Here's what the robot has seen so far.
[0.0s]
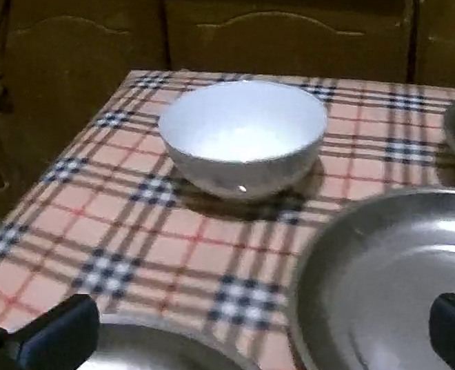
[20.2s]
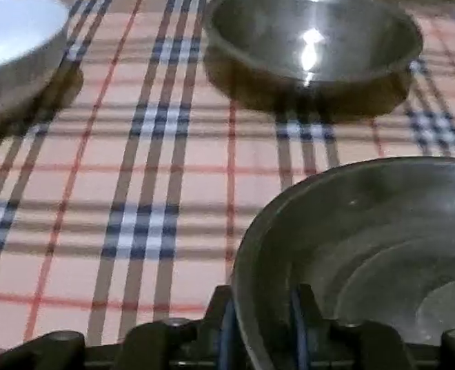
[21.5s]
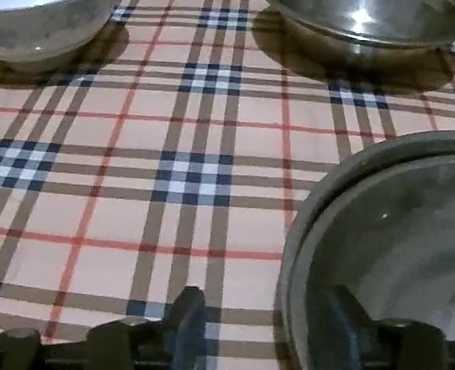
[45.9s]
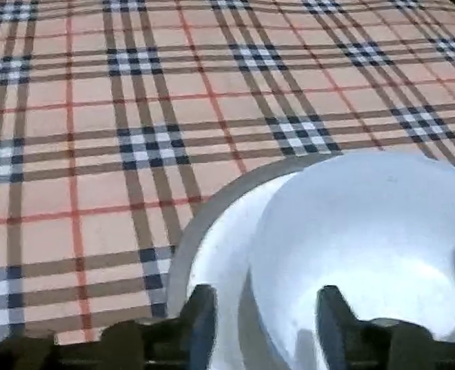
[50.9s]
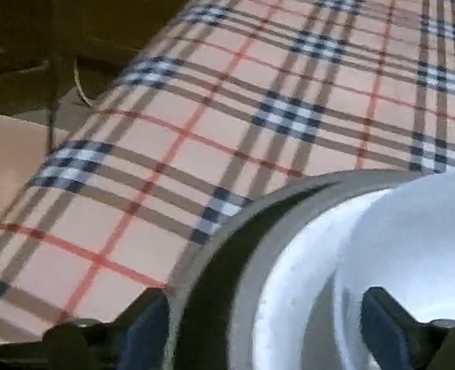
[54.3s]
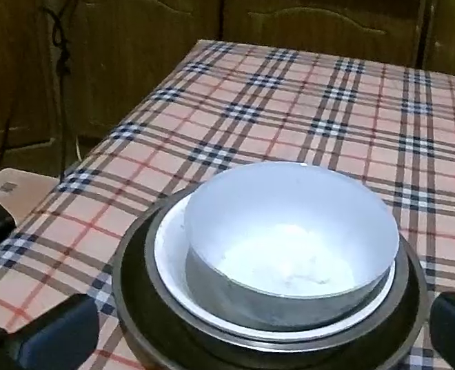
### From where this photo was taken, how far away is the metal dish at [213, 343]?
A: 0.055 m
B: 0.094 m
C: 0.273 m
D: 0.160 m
C: 0.273 m

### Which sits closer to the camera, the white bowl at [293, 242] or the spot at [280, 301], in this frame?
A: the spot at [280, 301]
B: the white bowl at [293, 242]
A: the spot at [280, 301]

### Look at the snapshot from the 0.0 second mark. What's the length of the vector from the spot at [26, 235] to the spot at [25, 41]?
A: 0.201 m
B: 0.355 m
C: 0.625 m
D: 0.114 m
C: 0.625 m

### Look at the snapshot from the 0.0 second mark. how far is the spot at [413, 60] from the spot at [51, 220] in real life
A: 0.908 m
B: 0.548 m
B: 0.548 m

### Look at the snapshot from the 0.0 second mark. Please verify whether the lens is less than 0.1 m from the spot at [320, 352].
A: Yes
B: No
B: No

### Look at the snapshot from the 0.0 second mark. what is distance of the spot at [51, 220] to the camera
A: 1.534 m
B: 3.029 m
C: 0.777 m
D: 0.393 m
D: 0.393 m

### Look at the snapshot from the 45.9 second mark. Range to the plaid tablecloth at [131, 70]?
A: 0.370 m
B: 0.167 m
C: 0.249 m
A: 0.370 m

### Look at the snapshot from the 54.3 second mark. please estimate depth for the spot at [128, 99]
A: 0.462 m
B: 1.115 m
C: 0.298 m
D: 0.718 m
B: 1.115 m

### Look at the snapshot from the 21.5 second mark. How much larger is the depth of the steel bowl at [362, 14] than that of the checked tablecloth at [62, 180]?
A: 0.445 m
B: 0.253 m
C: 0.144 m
C: 0.144 m

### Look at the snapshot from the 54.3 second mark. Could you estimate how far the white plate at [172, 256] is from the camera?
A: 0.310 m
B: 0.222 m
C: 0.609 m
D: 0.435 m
A: 0.310 m

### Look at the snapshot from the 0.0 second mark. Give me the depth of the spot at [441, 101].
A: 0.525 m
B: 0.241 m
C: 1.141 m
A: 0.525 m

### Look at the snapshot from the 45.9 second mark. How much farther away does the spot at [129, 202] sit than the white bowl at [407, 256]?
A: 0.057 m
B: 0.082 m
B: 0.082 m

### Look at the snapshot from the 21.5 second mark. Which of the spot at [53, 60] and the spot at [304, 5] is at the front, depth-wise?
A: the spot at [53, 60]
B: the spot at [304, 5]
A: the spot at [53, 60]

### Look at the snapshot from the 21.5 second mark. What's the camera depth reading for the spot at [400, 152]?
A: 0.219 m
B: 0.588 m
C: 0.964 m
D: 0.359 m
A: 0.219 m

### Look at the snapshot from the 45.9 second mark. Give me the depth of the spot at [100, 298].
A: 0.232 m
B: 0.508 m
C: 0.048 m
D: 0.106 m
A: 0.232 m

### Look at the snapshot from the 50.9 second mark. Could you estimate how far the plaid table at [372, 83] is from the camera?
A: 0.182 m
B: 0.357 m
B: 0.357 m

